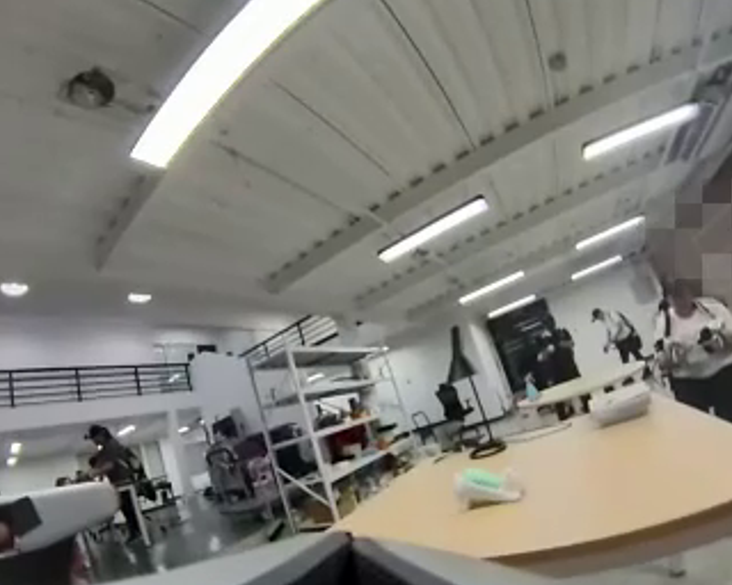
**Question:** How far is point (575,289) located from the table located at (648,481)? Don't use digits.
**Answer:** Five hundred seventy-six centimetres

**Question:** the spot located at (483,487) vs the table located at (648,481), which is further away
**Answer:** The spot located at (483,487)

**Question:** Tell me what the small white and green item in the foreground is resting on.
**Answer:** The light wood-coloured table.

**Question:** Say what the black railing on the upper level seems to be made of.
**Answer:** It seems to be made of metal.

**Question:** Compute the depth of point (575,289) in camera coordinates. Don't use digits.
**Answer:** Five hundred thirty-seven centimetres

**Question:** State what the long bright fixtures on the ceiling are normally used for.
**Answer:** They are normally used to light up the room.

